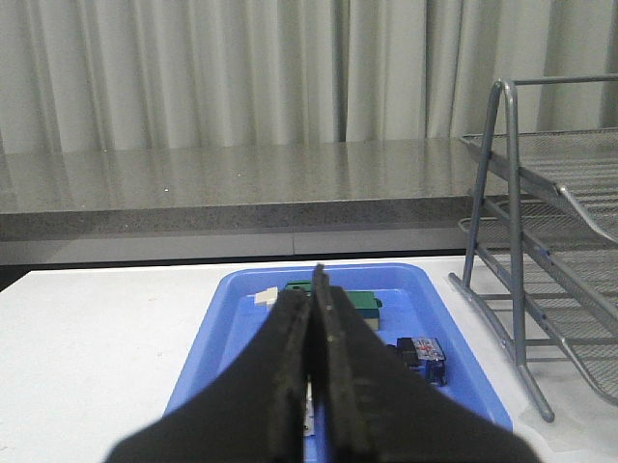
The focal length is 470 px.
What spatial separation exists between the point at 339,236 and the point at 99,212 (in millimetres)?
365

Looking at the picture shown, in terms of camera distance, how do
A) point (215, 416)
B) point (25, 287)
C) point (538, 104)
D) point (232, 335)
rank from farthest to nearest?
point (538, 104) → point (25, 287) → point (232, 335) → point (215, 416)

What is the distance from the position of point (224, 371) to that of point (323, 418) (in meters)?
0.02

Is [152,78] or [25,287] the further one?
[152,78]

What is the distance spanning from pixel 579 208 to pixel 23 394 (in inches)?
20.30

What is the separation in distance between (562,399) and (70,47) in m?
1.29

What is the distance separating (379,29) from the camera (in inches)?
45.30

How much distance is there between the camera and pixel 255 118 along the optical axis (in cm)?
125.4

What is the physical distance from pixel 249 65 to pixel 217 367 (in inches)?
35.88

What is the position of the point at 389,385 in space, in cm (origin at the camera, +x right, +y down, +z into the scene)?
(1.2, 2.7, 7.4)

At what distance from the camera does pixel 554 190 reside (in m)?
0.37

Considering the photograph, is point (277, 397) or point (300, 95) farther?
point (300, 95)

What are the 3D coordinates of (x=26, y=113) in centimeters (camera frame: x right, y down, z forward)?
(-74.0, -25.3, 124.8)

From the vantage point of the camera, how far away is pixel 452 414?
0.07m

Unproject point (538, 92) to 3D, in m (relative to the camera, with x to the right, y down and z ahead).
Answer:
(0.572, -0.296, 1.195)

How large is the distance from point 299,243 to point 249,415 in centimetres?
67.2

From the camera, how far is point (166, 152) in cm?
121.3

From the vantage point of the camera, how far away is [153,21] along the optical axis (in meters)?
1.16

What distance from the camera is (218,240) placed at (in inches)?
28.98

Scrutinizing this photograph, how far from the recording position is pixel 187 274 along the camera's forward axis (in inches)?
27.89

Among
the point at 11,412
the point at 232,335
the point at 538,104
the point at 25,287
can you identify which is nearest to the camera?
the point at 11,412

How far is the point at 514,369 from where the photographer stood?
45.7cm

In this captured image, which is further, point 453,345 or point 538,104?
point 538,104
